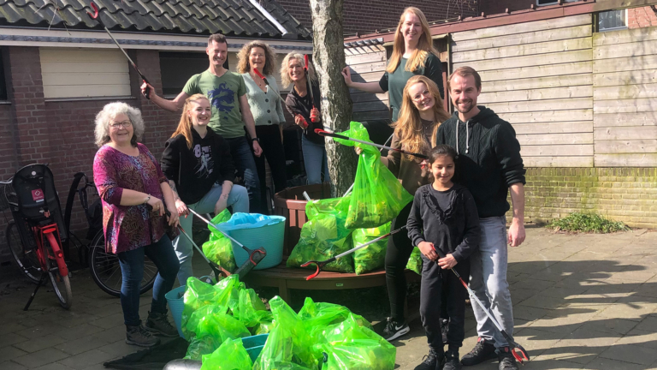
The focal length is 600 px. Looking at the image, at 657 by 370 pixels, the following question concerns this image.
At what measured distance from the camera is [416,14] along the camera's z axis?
4797 millimetres

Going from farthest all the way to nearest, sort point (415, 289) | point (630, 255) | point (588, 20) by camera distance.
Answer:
1. point (588, 20)
2. point (630, 255)
3. point (415, 289)

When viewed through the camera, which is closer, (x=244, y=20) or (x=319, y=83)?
(x=319, y=83)

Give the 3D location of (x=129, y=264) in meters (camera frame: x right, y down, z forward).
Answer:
(-1.43, 0.57, 4.33)

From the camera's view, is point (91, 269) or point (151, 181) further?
point (91, 269)

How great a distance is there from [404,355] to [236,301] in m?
1.17

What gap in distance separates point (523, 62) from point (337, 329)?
5.53 meters

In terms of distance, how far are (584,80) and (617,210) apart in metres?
1.62

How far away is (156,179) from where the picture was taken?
4.46 meters

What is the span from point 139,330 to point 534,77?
5707 mm

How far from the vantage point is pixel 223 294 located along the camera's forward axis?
4035 millimetres

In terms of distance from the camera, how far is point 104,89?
766cm

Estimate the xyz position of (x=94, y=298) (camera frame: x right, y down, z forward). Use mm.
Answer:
(-2250, 1090, 5812)

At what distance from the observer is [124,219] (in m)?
4.23

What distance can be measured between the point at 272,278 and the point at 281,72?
247 cm

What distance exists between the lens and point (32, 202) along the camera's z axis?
18.5ft

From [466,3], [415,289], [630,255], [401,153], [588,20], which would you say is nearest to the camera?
[401,153]

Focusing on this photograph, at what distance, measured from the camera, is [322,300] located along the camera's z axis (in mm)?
4949

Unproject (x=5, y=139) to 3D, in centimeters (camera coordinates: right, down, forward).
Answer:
(-356, -50, 666)

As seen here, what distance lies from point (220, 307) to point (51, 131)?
427 cm

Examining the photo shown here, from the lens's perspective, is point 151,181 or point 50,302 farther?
point 50,302

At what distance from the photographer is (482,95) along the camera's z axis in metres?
8.19

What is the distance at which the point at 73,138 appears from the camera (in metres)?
7.25
